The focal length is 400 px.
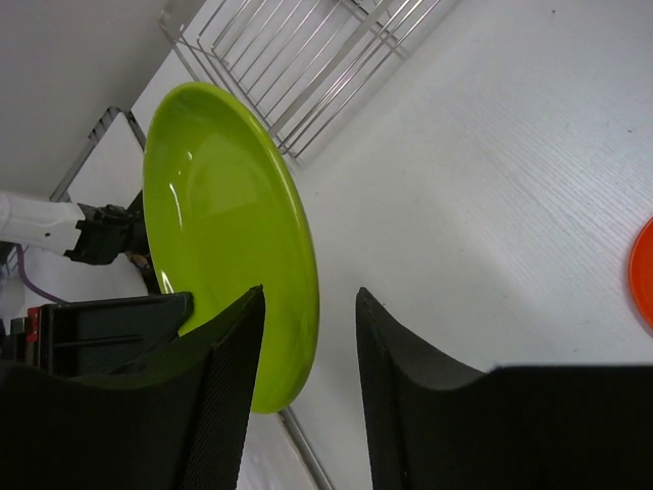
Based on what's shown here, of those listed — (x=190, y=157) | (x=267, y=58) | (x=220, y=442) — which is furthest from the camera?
(x=267, y=58)

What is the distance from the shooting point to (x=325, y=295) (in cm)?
51.6

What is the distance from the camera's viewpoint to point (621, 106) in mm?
376

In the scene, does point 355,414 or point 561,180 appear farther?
point 355,414

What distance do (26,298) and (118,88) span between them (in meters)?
0.542

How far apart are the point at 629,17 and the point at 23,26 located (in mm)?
829

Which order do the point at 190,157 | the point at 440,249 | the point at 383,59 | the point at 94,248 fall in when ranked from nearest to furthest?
1. the point at 190,157
2. the point at 440,249
3. the point at 383,59
4. the point at 94,248

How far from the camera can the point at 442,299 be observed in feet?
1.448

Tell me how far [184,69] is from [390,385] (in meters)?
0.782

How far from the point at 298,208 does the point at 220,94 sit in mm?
56

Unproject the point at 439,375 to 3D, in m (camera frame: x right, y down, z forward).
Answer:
(0.020, 0.022, 0.071)

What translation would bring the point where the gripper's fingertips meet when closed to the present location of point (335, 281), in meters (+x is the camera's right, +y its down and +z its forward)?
(0.017, 0.022, 0.362)

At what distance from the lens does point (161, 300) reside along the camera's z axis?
23.0 centimetres

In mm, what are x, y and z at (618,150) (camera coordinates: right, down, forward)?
(276, -95, 374)

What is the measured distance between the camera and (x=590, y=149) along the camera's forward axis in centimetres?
38.6

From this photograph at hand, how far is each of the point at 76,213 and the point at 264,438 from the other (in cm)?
39.9

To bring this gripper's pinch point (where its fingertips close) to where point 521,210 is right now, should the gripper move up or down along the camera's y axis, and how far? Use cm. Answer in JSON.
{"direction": "up", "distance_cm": 5.8}

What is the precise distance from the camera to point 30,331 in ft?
0.747

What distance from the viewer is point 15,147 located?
2.550 feet

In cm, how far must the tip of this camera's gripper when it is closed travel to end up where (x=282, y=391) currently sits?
4.7

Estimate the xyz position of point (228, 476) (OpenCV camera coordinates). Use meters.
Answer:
(-0.023, 0.053, 0.094)

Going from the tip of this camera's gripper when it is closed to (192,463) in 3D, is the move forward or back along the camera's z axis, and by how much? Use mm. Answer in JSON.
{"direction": "back", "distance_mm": 78}

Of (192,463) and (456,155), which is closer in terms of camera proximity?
(192,463)

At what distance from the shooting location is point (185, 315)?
0.746ft

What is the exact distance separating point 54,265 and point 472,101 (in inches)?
35.28

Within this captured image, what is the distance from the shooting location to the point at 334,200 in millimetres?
526
